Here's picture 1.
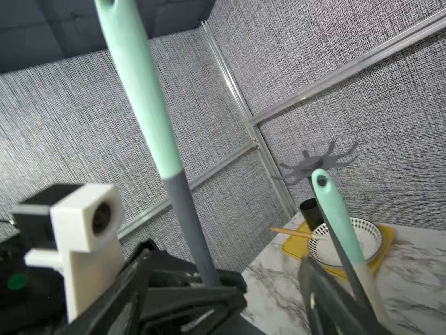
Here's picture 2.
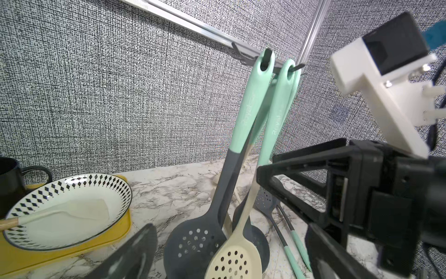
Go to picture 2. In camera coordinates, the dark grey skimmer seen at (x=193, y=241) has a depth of 23.8cm.
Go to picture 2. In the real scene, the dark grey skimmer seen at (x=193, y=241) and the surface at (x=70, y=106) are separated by 46.5cm, point to point.
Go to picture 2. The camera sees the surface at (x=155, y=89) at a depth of 50.5cm.
